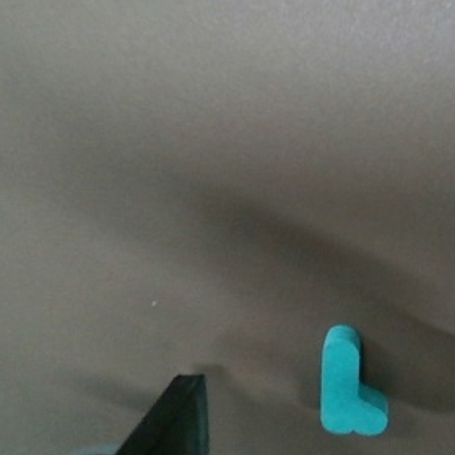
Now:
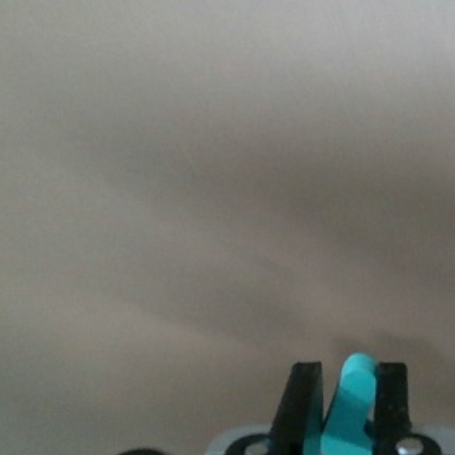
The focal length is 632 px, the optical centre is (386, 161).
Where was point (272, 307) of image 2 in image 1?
[122, 62]
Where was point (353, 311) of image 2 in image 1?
[230, 66]
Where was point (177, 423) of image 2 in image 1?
[4, 226]
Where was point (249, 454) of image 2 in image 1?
on the gripper
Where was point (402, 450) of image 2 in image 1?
on the gripper
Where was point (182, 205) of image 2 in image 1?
out of view
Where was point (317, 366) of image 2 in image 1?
on the gripper
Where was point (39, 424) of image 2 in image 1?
out of view
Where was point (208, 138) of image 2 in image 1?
out of view
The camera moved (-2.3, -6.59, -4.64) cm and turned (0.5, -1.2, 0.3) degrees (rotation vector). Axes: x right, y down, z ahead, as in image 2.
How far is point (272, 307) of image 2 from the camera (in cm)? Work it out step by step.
Match in image 1: (122, 62)
Lens distortion: small
Without the rotation = (122, 62) rotated by (-0.5, 1.2, -0.3) degrees = (137, 70)
Disparity in y = 70 - 307 = -237 px
Pixels from centre = 70 - 161 = -91 px
Depth = (focal length · move down - pixels from centre · move ahead) / disparity = (632 · (-6.59) - (-91) · (-4.64)) / (-237) = (-4164.88 - 422.24) / (-237) = -4587.12 / (-237) = 19.4 cm
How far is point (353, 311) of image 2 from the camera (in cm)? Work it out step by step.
Match in image 1: (230, 66)
Lens distortion: small
Without the rotation = (230, 66) rotated by (-0.5, 1.2, -0.3) degrees = (244, 73)
Disparity in y = 73 - 311 = -238 px
Pixels from centre = 73 - 161 = -88 px
Depth = (focal length · move down - pixels from centre · move ahead) / disparity = (632 · (-6.59) - (-88) · (-4.64)) / (-238) = (-4164.88 - 408.32) / (-238) = -4573.2 / (-238) = 19.2 cm
